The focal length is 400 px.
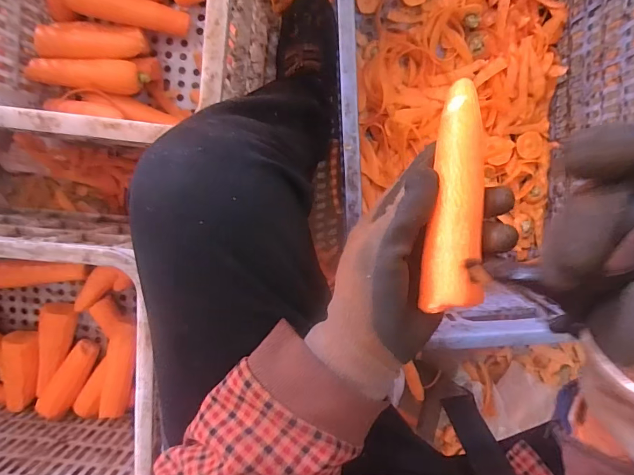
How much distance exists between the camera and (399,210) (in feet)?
0.78

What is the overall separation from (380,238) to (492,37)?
50.6cm

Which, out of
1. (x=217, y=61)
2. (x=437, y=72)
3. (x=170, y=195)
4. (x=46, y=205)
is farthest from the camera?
(x=46, y=205)

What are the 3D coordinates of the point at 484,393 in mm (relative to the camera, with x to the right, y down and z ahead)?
(276, 257, 649)

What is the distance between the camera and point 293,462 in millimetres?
234

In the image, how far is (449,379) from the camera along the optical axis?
654 mm

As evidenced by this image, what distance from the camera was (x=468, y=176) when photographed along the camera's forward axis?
23.9cm

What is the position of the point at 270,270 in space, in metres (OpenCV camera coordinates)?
(-0.029, 0.021, 0.253)

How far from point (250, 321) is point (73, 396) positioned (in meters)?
0.56

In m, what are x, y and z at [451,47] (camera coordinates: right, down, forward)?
(0.204, -0.286, 0.597)

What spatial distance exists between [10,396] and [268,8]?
69.9 cm

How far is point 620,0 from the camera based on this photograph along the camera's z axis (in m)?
0.46

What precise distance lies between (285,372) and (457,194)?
14.9cm

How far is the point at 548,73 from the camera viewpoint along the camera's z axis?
0.56 metres

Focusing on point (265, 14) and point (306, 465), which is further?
point (265, 14)

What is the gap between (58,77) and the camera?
54.0 centimetres

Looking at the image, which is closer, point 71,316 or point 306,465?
point 306,465

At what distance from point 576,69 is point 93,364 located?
0.84 m

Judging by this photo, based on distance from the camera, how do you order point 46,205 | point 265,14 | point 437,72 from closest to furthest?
point 265,14 < point 437,72 < point 46,205

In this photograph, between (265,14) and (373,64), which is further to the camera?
(373,64)

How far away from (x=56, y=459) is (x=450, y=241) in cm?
62.2

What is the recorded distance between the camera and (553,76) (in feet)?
1.83

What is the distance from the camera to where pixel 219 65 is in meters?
0.36
